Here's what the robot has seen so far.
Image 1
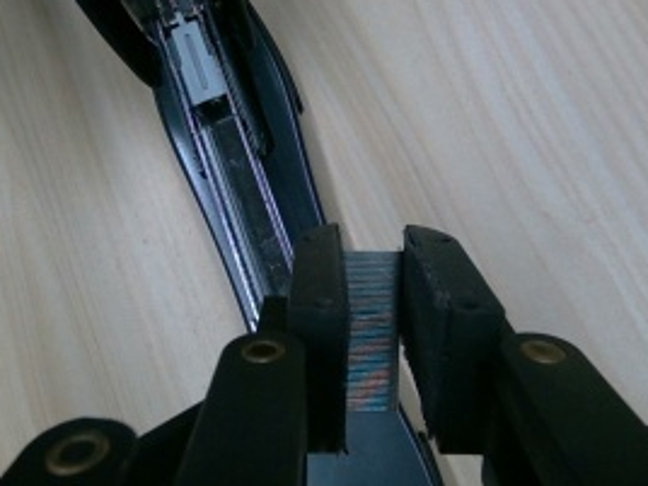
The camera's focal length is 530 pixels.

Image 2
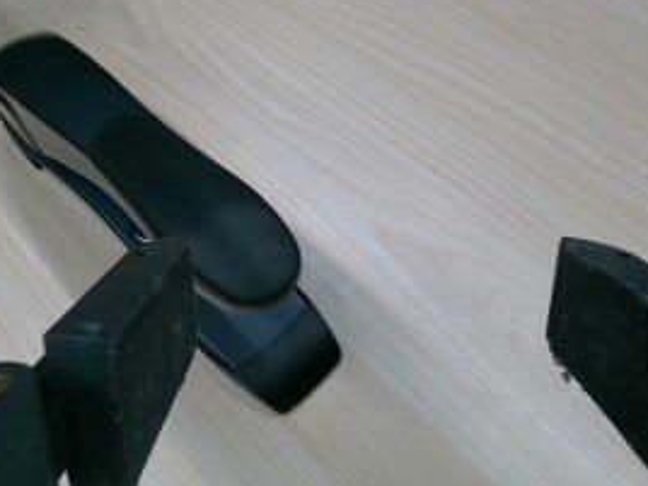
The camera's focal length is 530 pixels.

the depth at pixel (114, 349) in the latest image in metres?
0.066
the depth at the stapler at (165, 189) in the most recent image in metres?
0.193
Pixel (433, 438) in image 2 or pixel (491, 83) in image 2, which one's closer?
pixel (433, 438) in image 2
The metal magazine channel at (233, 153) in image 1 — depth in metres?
0.171
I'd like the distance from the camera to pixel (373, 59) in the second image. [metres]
0.328
